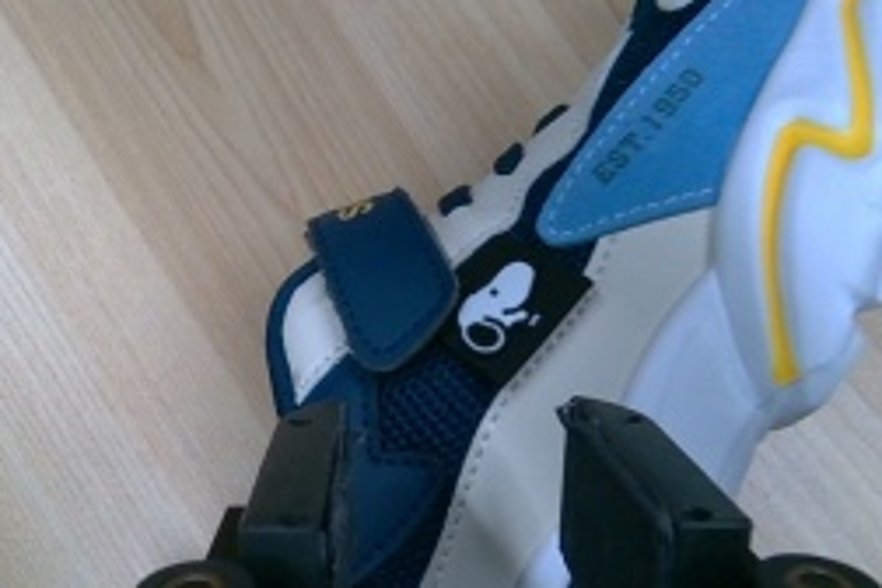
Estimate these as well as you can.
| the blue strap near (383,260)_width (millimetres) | 20 |
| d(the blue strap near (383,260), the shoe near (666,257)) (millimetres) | 48 |
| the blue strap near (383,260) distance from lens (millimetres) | 135 |
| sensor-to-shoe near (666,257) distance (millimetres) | 124 |
